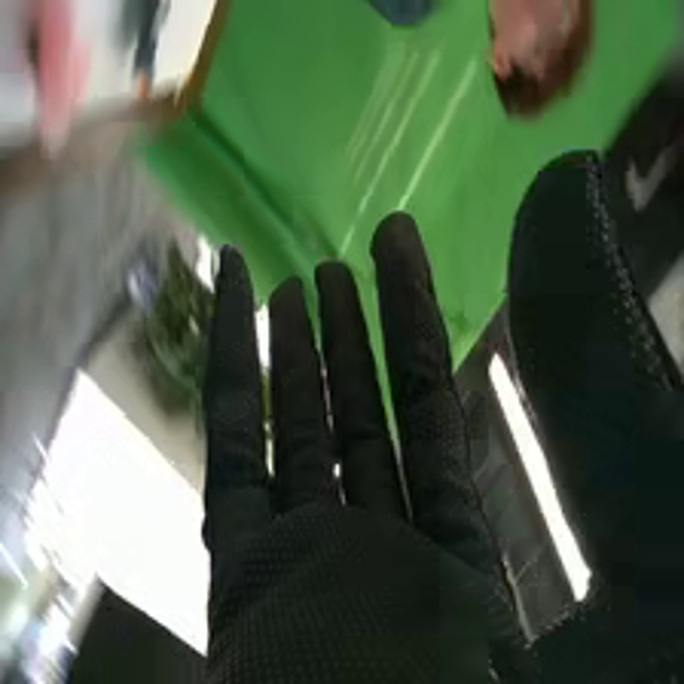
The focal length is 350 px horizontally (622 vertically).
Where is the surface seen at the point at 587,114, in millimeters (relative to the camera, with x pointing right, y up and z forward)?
(949, 497, 1338)

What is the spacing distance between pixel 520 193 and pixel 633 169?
4.819ft

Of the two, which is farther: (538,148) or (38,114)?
(538,148)

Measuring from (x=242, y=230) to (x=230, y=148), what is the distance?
186mm

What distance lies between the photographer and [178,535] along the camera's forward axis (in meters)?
2.865

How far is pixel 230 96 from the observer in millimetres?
1319

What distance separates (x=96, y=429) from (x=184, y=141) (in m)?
2.026

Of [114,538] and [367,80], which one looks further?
[114,538]

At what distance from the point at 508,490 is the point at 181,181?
2.623 metres

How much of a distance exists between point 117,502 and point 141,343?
75.5 centimetres

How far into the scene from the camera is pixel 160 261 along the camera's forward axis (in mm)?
2632

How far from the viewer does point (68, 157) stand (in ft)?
0.794

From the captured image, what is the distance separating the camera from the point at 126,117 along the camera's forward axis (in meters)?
0.290

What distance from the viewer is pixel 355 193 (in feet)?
4.580

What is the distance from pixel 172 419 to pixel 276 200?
2032mm

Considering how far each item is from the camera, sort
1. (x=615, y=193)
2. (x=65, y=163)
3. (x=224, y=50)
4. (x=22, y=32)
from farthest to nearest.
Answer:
(x=615, y=193) > (x=224, y=50) > (x=65, y=163) > (x=22, y=32)

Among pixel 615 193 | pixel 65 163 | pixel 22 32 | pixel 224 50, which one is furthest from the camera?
pixel 615 193

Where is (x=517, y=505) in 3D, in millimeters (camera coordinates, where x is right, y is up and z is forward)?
(1349, -729, 2688)

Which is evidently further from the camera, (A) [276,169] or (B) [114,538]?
(B) [114,538]

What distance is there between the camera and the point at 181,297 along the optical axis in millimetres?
2695

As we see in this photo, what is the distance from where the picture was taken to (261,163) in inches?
53.95

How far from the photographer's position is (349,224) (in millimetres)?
1428

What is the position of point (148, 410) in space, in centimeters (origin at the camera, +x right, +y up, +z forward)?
(-165.1, -33.3, 287.1)
